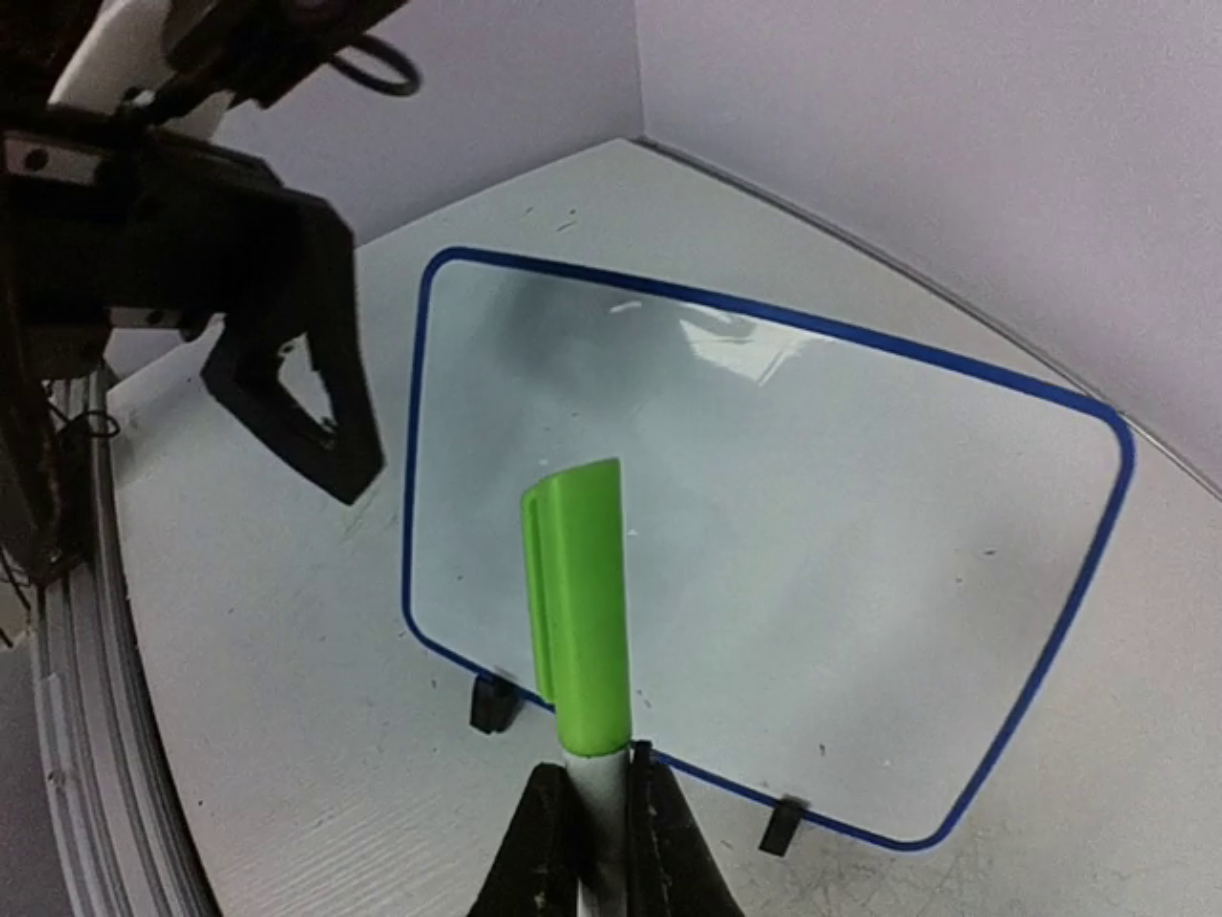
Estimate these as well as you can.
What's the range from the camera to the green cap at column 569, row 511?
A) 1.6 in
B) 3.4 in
B
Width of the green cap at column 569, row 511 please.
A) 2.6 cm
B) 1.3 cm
B
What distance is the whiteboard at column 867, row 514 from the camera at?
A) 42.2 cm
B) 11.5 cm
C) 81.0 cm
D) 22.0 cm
D
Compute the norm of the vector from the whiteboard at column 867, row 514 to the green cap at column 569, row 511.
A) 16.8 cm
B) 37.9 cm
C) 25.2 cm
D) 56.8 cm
A
